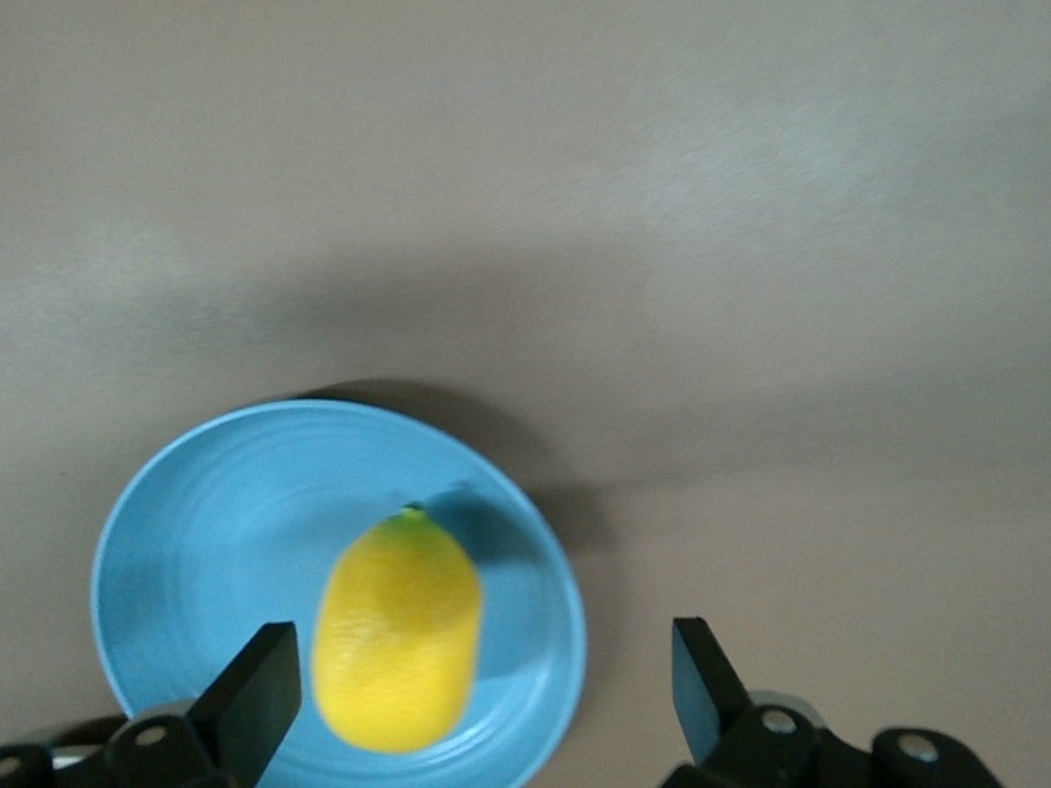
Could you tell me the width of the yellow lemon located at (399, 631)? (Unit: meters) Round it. 0.06 meters
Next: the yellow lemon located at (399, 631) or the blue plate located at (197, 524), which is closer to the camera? the yellow lemon
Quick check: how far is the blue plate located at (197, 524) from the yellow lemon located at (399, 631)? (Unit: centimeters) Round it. 11 centimeters
